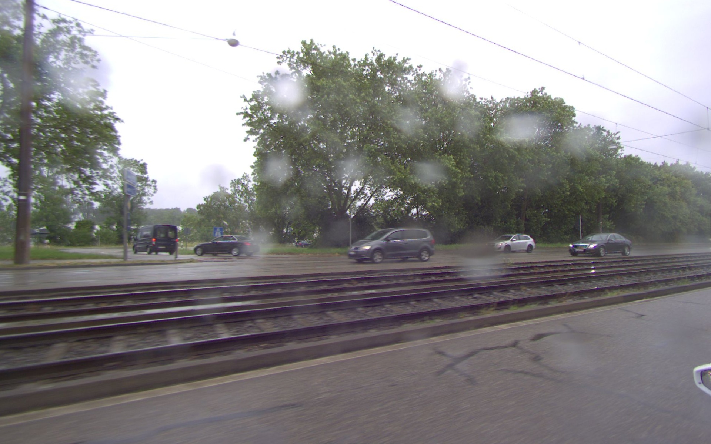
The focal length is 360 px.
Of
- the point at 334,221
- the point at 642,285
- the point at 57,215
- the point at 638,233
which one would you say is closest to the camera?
the point at 642,285

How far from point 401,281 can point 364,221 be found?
89.4ft

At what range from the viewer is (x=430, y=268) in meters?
13.4

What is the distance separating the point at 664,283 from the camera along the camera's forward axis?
920cm

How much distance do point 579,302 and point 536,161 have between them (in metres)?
36.7

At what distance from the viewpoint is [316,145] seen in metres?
26.9

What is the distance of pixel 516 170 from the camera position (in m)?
38.3

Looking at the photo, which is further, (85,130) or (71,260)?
(85,130)

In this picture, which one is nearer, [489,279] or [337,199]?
[489,279]

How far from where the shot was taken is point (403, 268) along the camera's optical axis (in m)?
13.0

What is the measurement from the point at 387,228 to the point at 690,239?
5674 centimetres

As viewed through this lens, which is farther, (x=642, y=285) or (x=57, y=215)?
(x=57, y=215)

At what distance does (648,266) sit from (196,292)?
53.6ft

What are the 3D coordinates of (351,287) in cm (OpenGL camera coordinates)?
(-17, -151, -915)

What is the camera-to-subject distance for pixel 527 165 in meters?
36.8

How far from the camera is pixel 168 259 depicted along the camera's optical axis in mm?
17852

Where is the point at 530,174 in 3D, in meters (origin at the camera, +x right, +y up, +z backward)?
(19.16, 5.39, -40.60)

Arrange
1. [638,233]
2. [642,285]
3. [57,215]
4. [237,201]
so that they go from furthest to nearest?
[237,201] > [638,233] > [57,215] > [642,285]

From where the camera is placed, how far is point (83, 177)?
21002 mm

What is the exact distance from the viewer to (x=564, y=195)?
1710 inches

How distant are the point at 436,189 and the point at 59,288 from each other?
27554 mm

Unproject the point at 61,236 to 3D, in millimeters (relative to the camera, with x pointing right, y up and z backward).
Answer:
(-41105, -1532, -50473)

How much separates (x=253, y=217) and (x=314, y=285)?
235 ft
